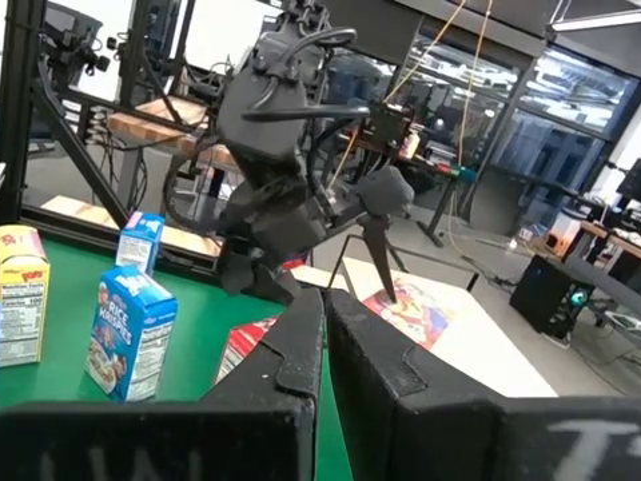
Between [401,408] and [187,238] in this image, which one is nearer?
[401,408]

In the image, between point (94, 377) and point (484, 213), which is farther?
point (484, 213)

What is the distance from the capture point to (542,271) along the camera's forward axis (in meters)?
3.419

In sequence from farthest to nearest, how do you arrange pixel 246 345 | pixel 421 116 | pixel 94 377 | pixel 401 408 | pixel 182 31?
pixel 421 116
pixel 182 31
pixel 94 377
pixel 246 345
pixel 401 408

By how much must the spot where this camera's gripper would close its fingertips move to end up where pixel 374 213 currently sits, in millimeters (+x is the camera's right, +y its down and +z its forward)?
(42, -41, 259)

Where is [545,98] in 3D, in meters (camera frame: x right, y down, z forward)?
(2.412, -1.532, 4.805)

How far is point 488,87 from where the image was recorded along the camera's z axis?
15.300ft

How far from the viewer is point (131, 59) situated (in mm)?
1939

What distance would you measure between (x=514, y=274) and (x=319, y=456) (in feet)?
14.114

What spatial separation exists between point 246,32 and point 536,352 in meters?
3.211

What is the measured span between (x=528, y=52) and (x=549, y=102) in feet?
1.968

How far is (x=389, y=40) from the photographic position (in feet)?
14.118

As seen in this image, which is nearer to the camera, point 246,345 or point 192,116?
point 246,345

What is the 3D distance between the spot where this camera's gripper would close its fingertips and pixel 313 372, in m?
0.044

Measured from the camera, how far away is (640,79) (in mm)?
4779

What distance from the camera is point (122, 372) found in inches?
16.05

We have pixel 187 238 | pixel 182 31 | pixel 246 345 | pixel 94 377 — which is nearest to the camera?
pixel 246 345

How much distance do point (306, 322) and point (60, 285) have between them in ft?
1.941

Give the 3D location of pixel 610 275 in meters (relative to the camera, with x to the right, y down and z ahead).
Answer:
(2.210, 0.270, 3.446)

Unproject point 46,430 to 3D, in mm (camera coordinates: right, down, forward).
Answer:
(-22, 15, 33)

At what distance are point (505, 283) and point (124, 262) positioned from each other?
4001 mm

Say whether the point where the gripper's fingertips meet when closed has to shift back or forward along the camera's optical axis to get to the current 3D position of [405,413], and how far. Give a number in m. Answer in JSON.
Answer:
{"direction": "back", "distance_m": 0.052}

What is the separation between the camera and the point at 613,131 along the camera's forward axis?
496.5 centimetres

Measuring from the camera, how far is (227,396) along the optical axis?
58mm

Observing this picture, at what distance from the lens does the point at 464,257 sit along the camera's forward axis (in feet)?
14.041

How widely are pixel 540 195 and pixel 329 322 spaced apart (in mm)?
5575

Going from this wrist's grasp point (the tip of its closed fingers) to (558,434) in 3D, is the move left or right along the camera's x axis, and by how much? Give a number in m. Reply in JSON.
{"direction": "right", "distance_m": 0.016}
